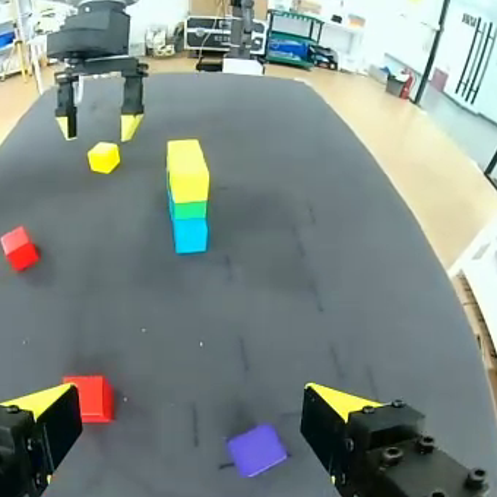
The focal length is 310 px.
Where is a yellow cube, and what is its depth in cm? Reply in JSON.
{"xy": [187, 173], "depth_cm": 24.8}
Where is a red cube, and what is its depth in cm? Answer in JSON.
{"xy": [22, 253], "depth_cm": 27.9}
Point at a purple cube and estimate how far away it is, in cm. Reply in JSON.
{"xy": [256, 450], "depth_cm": 18.0}
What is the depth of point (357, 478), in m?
0.060
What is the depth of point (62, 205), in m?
0.351
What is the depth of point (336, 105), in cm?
246.4
